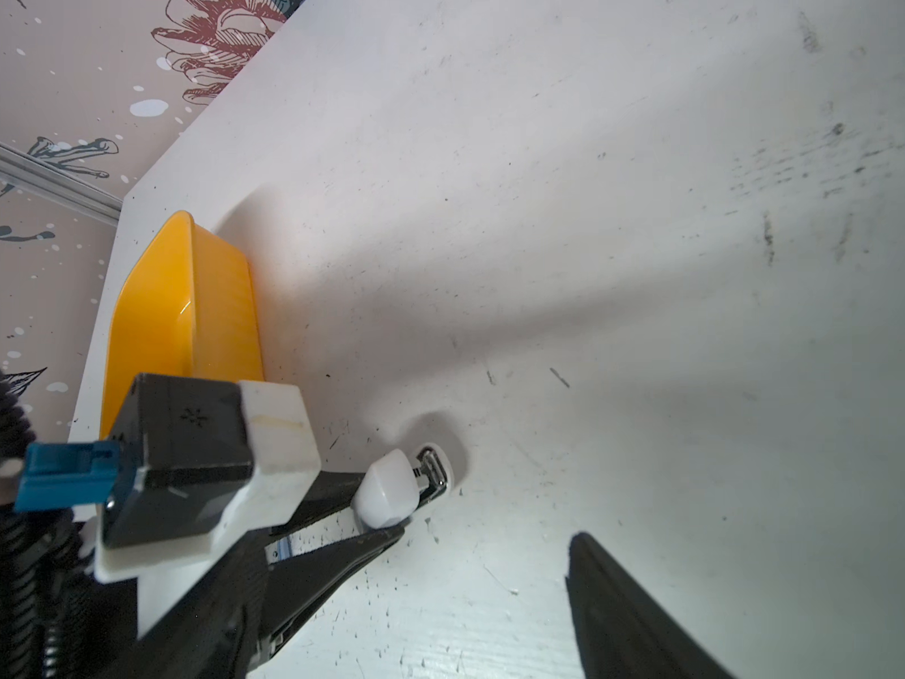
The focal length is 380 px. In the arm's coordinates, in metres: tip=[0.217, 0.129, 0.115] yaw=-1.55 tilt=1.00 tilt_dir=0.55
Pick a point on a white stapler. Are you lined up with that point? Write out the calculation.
White stapler: at (388, 488)
Spot straight below the gripper: (553, 518)
Gap right in the image ≈ -0.060 m
Gap up in the image ≈ 0.012 m
Image right, in the arm's axes = (cos(yaw), sin(yaw)) = (cos(-1.55), sin(-1.55)) = (0.021, -1.000)
Image up, in the arm's axes = (-sin(yaw), cos(yaw)) = (1.000, 0.021)
Move = gap right × image right + gap up × image up = -0.060 × (0.021, -1.000) + 0.012 × (1.000, 0.021) = (0.011, 0.060) m
Target = tip + move = (0.217, 0.129) + (0.011, 0.060) = (0.228, 0.189) m
Distance to move = √(0.011² + 0.060²) = 0.061 m
Lined up (within 0.02 m)? 0.061 ≥ 0.02, so no
